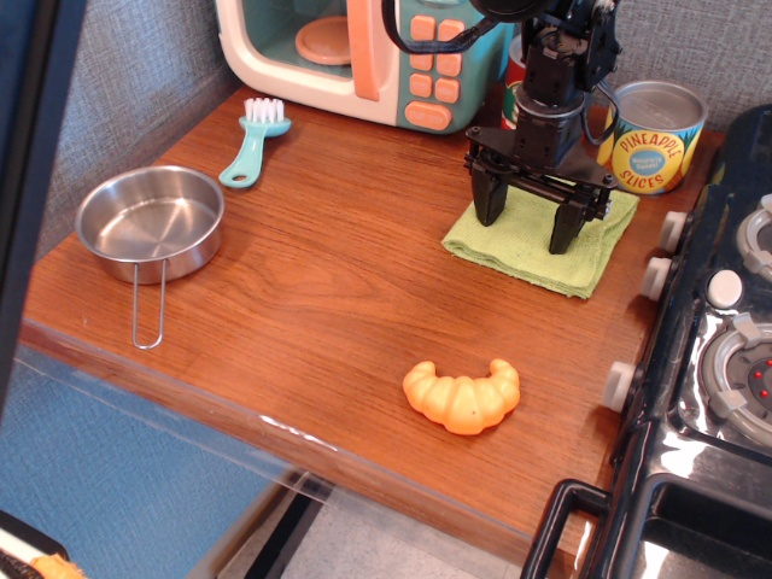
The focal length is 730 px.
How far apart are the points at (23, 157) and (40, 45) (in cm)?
2.3
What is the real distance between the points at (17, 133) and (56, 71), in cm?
1.5
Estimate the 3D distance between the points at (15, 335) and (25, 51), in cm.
6.3
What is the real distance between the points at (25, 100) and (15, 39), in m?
0.012
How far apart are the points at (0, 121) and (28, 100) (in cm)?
0.7
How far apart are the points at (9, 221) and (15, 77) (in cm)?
3.0
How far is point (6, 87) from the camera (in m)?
0.145
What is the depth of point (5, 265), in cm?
15.9
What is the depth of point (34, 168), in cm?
15.6
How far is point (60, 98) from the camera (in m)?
0.156
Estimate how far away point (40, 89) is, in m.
0.151
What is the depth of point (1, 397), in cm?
17.0
